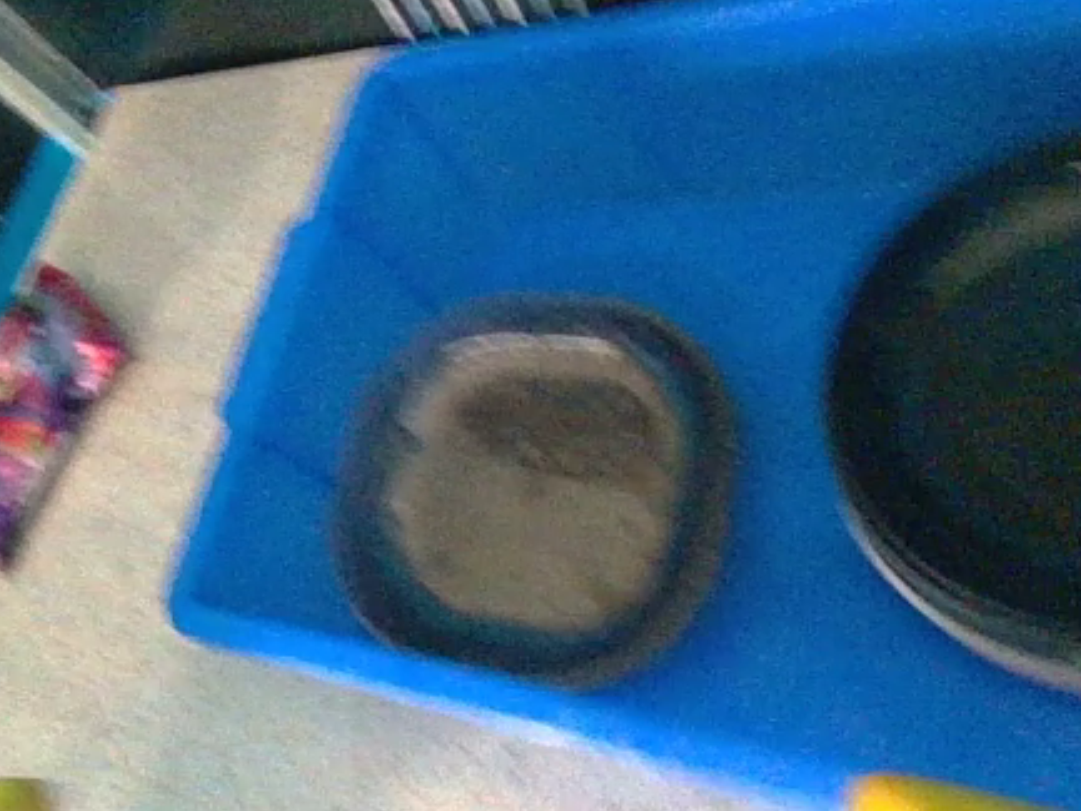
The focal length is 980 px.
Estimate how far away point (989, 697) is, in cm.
28.3
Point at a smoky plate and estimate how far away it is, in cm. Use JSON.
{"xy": [545, 485], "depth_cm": 37.2}
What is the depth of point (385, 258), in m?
0.40
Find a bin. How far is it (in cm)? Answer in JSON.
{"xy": [680, 133], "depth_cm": 36.3}
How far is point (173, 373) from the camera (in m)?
0.54
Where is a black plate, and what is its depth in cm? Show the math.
Position in the image: (1054, 407)
Opposite edges: (1026, 148), (1026, 675)
Span in pixels = 675 - 148 = 527 px
Real span ≈ 15.1 cm
Depth = focal length * real span / span in pixels = 980 * 15.1 / 527 = 28.1 cm
